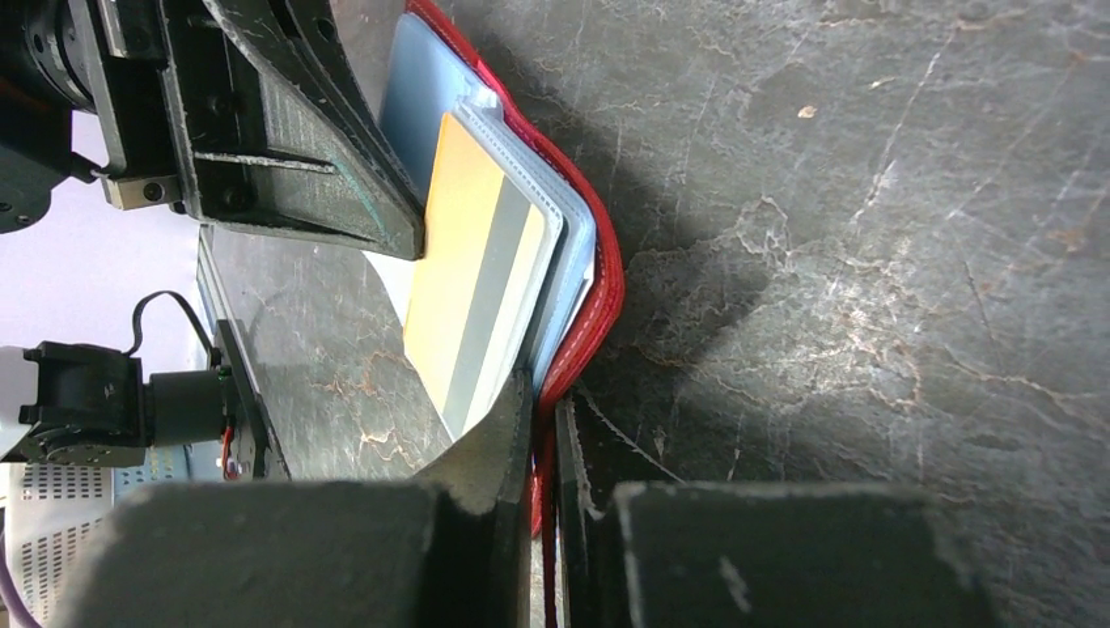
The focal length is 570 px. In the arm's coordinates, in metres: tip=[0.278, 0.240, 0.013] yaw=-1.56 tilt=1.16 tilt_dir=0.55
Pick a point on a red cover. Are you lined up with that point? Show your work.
Red cover: pixel (598, 310)
Going straight down, the gripper lands at: (570, 377)
Error right in the image: about 0.028 m
Error up in the image: about 0.018 m
Image right, in the arm's axes = (cos(yaw), sin(yaw)) = (cos(-1.56), sin(-1.56)) = (0.011, -1.000)
Image up, in the arm's axes = (-sin(yaw), cos(yaw)) = (1.000, 0.011)
Move = error right * image right + error up * image up = 0.028 * (0.011, -1.000) + 0.018 * (1.000, 0.011) = (0.018, -0.028) m
Target = tip + move = (0.278, 0.240) + (0.018, -0.028) = (0.296, 0.212) m
Distance to move = sqrt(0.018^2 + (-0.028)^2) = 0.033 m
Lined up (within 0.02 m)? 0.033 >= 0.02, so no
